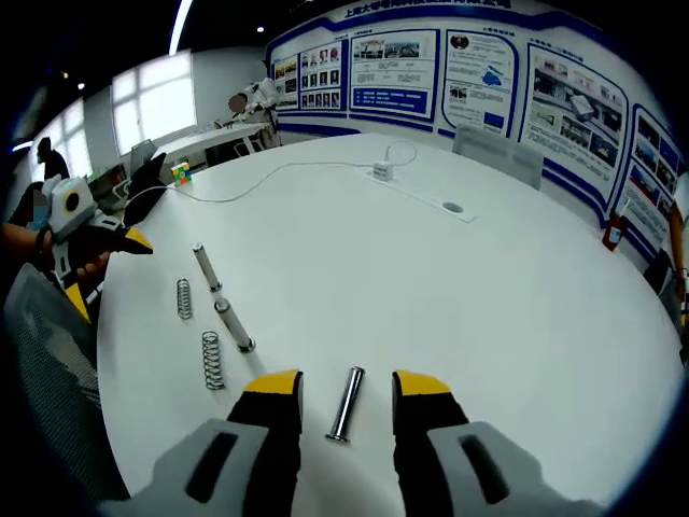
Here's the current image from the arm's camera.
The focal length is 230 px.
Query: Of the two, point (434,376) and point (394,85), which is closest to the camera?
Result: Point (434,376)
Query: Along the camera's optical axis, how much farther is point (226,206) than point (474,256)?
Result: ~9.9 centimetres
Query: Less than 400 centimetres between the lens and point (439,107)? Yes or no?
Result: Yes
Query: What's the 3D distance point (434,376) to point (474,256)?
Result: ~18.5 centimetres
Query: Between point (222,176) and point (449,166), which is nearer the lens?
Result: Point (222,176)
